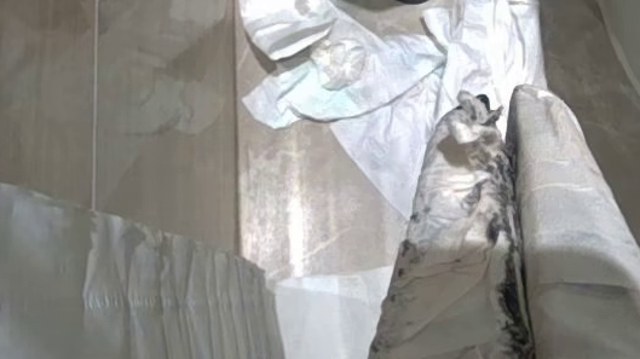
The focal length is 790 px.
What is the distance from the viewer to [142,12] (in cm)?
51.6

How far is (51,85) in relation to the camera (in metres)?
0.411

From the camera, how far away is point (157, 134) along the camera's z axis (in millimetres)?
537

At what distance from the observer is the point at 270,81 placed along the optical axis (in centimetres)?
63.0

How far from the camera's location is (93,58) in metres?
0.456

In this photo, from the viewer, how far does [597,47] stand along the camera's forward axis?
669 millimetres

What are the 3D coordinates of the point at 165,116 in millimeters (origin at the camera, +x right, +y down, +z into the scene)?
(-104, -43, 550)

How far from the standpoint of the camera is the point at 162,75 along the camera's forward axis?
21.56 inches

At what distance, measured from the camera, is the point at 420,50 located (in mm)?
682

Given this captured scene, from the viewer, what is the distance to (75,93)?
1.428 feet

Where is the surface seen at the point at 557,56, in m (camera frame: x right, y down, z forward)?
(0.210, -0.110, 0.673)
